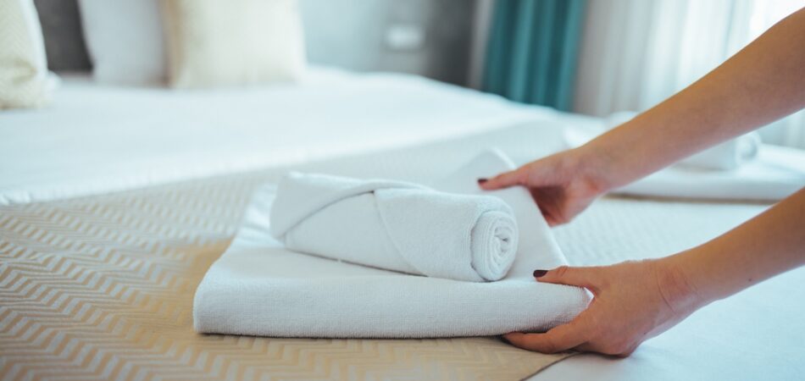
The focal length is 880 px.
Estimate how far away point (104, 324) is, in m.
0.724
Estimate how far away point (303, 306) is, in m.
0.721
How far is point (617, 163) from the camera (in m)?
0.953
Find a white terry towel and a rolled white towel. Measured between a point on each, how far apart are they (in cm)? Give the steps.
White terry towel: at (376, 292), depth ≈ 73.1 cm
Rolled white towel: at (396, 227), depth ≈ 79.2 cm
Gap in the image plane ≈ 5.4 cm
Depth gap = 79.2 - 73.1 = 6.1 cm
Distance = √(gap in the image plane² + depth gap²) = √(5.4² + 6.1²) = 8.1 cm
